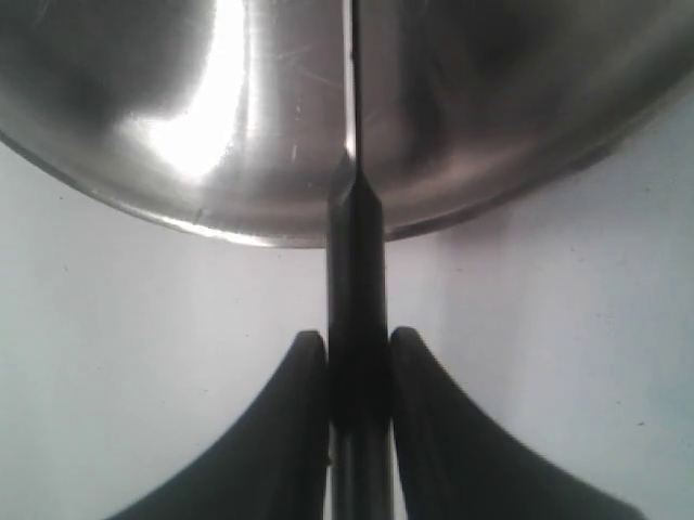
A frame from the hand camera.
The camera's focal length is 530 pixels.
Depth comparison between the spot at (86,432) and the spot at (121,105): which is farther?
the spot at (86,432)
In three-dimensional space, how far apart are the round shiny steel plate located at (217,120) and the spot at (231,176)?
1.6 cm
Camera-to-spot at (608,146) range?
13.3 cm
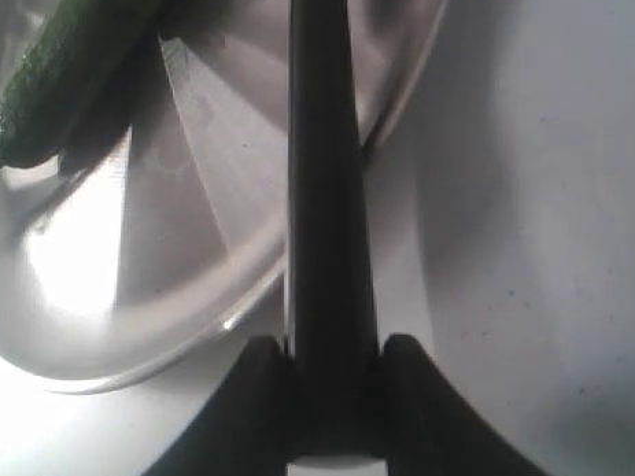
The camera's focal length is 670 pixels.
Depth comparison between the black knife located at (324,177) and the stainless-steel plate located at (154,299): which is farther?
the stainless-steel plate
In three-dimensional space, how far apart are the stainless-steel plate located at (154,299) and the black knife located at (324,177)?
9.7 cm
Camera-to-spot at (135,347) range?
20.2 cm
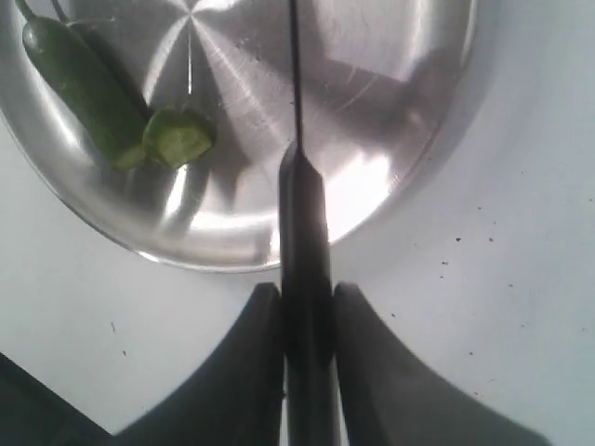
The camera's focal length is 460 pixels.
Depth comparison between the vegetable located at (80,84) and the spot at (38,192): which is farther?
the spot at (38,192)
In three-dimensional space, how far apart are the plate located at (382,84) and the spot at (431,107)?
2.3 cm
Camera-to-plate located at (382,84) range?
20.0 cm
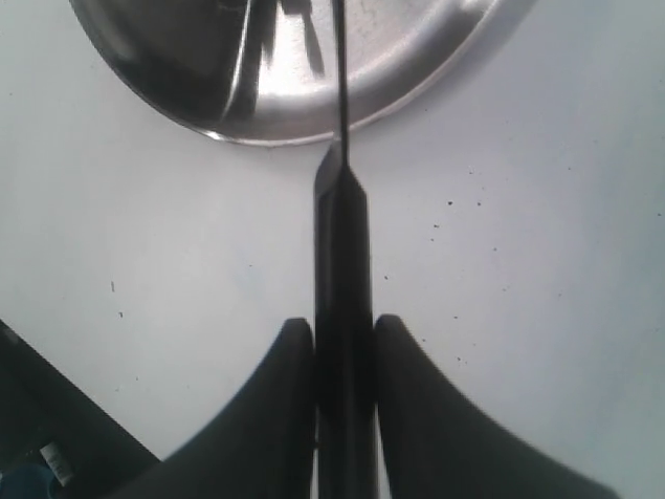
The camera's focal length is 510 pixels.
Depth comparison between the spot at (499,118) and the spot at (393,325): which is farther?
the spot at (499,118)
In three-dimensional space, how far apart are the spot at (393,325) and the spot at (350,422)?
2.2 cm
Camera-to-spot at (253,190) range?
29.0 cm
